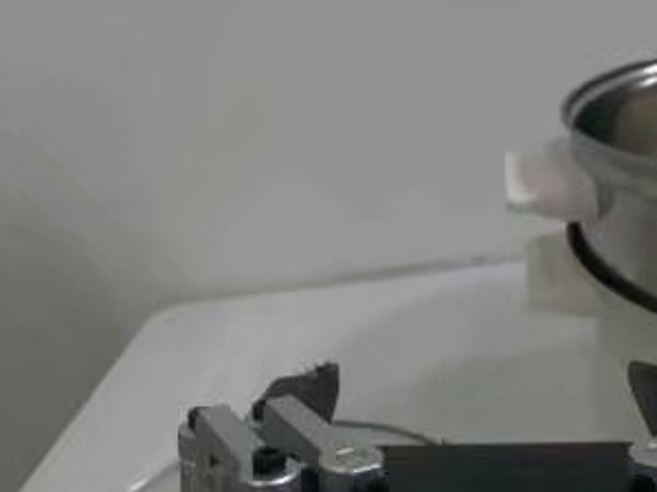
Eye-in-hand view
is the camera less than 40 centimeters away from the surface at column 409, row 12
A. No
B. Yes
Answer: A
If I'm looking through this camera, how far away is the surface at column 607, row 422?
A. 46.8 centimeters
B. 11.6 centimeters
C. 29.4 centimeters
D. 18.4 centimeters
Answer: A
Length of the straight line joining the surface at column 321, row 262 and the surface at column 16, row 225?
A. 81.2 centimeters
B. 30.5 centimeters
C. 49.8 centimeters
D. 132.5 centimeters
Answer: B
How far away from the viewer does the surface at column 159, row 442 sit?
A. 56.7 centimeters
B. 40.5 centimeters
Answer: A
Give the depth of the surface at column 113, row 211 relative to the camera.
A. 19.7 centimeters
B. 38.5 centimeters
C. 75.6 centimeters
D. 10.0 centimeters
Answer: C
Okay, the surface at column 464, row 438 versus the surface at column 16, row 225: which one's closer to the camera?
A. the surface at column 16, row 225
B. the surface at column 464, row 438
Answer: B
